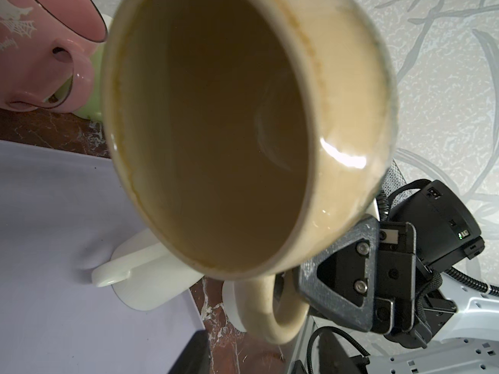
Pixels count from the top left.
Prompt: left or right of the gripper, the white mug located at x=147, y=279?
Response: Left.

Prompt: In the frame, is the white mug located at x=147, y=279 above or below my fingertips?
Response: Above.

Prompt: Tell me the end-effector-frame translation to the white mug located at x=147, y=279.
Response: 0.119 metres left, 0.099 metres down, 0.139 metres forward.

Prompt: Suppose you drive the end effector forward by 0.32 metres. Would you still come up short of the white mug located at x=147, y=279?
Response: No.

